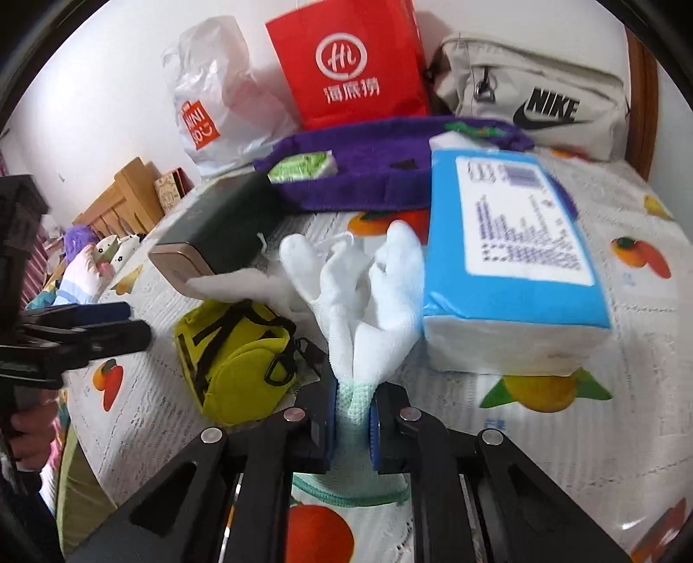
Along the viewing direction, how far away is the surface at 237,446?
6.6 cm

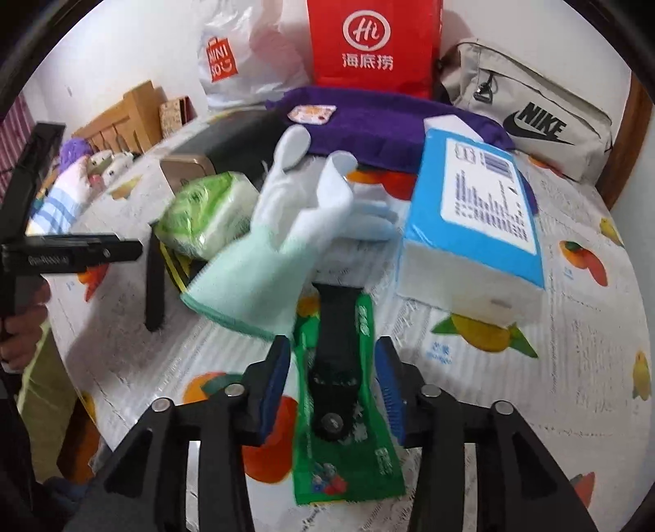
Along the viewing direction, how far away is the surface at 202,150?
17.9 cm

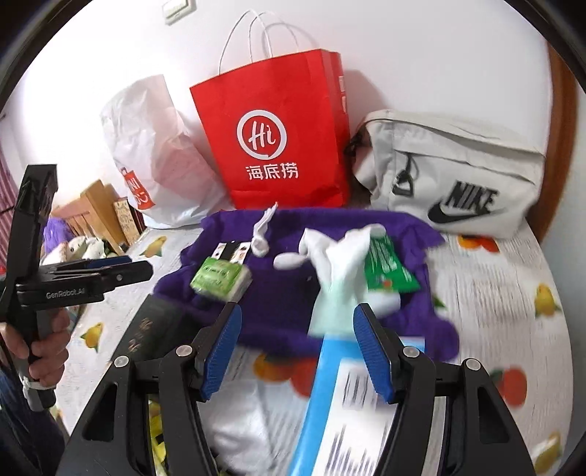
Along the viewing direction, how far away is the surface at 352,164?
35.8 cm

